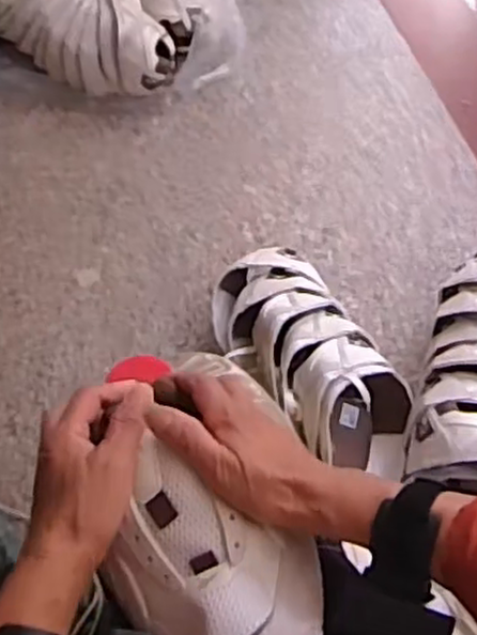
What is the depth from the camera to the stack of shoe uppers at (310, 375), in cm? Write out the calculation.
Edges: (223, 274), (400, 474)
Real size across the view ~ 33.9 cm
Size in the image = sqrt((400 - 223)**2 + (474 - 274)**2) = 267 px
Focal length ~ 770 px
Depth = focal length * real size / size in the image = 770 * 33.9 / 267 = 97.8 cm
